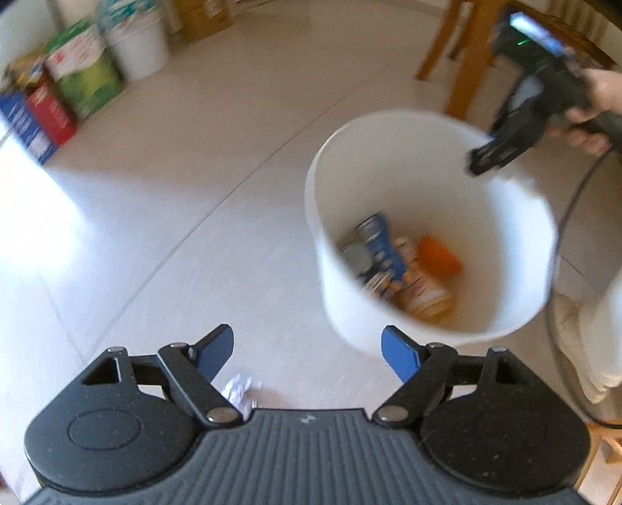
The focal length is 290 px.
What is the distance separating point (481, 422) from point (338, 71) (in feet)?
3.016

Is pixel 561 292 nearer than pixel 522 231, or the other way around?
pixel 522 231

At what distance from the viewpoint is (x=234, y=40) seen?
91.7cm

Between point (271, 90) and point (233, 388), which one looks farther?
point (271, 90)

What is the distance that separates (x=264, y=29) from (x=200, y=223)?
1000 millimetres

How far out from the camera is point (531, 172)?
0.586m

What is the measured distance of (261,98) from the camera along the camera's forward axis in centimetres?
69.6

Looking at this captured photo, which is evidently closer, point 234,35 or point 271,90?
point 271,90

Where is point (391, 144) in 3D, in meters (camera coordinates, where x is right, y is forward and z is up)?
(0.080, 0.282, 0.115)

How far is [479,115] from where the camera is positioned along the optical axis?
65.2cm

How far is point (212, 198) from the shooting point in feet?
1.826

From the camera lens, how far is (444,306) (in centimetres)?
34.1

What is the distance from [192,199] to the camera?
55.9cm

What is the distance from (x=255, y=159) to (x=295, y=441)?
1.993 ft

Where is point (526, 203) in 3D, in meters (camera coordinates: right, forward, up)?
(0.223, 0.245, 0.055)

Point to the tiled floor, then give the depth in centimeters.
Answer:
[194,194], 56.3 centimeters

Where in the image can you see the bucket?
(389, 163)

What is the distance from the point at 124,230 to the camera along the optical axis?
1.764 ft

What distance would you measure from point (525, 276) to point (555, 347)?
0.331 metres
